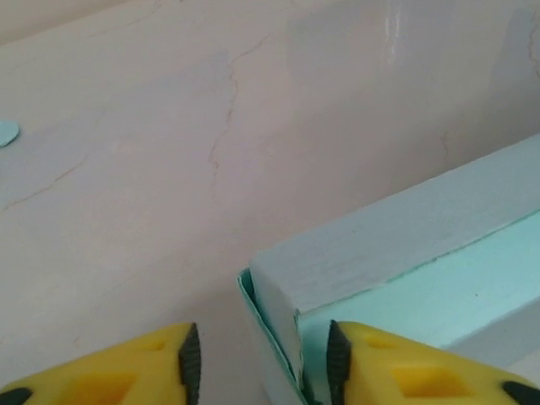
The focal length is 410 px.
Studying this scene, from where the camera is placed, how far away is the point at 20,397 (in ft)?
0.202

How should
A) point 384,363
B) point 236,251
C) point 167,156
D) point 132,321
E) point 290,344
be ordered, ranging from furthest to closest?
1. point 167,156
2. point 236,251
3. point 132,321
4. point 290,344
5. point 384,363

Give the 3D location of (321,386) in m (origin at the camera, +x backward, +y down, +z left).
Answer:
(-0.105, 0.047, -0.013)

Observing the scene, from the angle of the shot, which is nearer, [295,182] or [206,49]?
[295,182]

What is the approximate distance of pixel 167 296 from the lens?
0.744 ft

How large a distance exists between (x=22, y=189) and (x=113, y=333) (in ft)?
0.497

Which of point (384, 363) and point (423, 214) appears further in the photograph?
point (423, 214)

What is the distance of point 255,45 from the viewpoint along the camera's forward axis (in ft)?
1.347

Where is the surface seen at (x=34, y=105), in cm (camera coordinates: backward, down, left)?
(-37.2, -9.1, 22.0)

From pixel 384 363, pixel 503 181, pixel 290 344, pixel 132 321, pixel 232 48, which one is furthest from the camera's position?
pixel 232 48

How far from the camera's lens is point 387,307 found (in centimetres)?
10.3

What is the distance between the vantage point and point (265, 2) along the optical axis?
0.479 m

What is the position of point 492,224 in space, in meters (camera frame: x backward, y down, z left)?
(-0.114, 0.006, -0.062)

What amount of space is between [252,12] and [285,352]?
17.18 inches

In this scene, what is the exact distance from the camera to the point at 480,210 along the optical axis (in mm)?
118

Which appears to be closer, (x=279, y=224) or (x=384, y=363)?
(x=384, y=363)

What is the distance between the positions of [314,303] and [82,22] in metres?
0.519

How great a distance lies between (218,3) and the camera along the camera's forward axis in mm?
488

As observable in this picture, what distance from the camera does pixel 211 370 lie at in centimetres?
19.8

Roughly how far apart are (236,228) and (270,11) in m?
0.313

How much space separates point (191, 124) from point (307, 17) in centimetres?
20.7

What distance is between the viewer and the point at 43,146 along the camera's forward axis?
1.076 feet

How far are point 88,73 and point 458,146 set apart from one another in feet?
1.142
